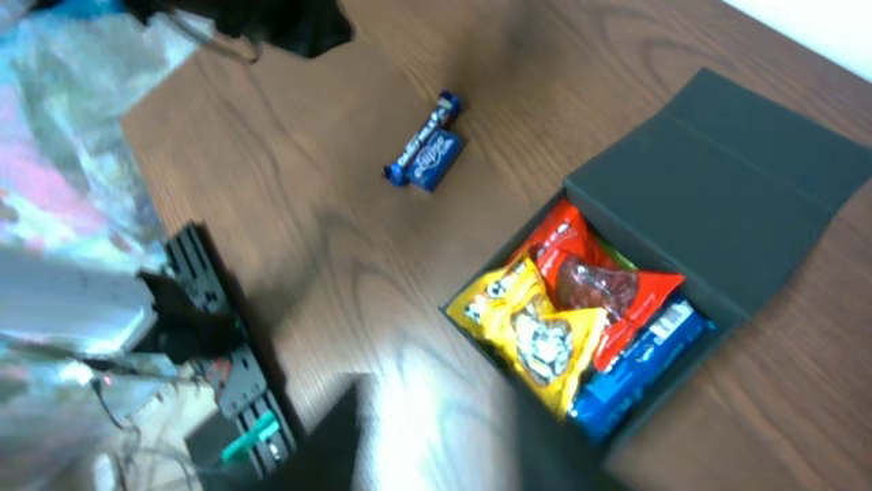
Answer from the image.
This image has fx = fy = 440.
(1) Relative to where the hand is now, is the blue packet located at (609, 394) left or right?
Solution: right
